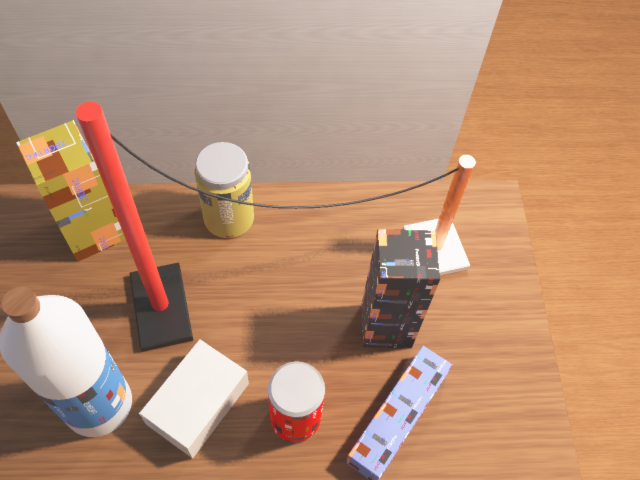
Distance of the bottle located at (x=64, y=361) from camera < 2000 mm? Yes or no? Yes
Distance of the spot at pixel (x=103, y=235) from camera < 1700 mm? Yes or no? Yes
Distance of the box located at (x=398, y=414) from camera < 500 mm? Yes or no? No
Distance of the jar located at (x=227, y=181) from camera < 400 mm? Yes or no? No
